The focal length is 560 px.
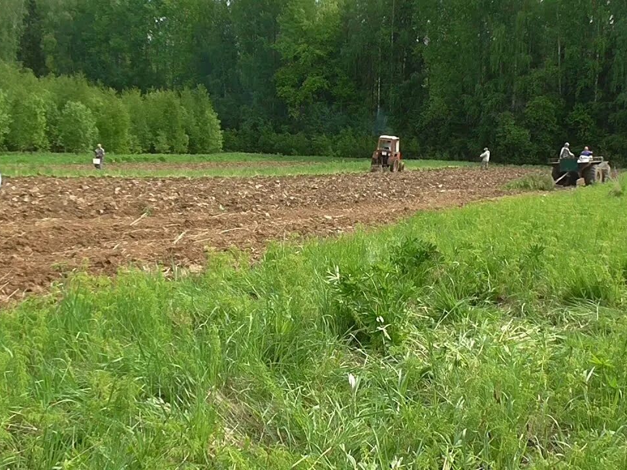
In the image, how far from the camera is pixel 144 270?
16.9ft

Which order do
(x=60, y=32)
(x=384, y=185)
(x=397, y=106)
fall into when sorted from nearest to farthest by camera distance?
(x=384, y=185)
(x=397, y=106)
(x=60, y=32)

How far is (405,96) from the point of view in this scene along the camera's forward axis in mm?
59762

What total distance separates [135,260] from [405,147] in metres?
50.6

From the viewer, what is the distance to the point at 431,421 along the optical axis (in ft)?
8.03

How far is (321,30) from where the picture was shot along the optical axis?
63.9m

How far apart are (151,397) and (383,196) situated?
41.2 feet

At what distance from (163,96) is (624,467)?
151 feet

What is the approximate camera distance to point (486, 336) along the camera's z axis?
3475 millimetres

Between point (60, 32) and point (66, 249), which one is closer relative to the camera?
point (66, 249)

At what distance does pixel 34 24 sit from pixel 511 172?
6279 cm

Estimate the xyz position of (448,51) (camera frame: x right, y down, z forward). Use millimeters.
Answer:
(13258, -18058, 54717)

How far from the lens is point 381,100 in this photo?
61628mm

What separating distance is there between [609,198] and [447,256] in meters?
9.27

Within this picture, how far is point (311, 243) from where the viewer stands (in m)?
6.31

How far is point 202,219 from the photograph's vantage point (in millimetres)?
9364

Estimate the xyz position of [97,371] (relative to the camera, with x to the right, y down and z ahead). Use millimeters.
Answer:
(-1025, 650, 2684)

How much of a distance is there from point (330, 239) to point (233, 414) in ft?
13.4

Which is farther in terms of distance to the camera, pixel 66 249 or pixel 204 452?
pixel 66 249

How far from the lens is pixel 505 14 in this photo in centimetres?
5112

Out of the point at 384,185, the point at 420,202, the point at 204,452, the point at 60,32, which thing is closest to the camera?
the point at 204,452

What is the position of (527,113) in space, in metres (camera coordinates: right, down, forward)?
(18.09, -10.30, 46.95)

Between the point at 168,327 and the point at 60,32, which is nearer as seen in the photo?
the point at 168,327
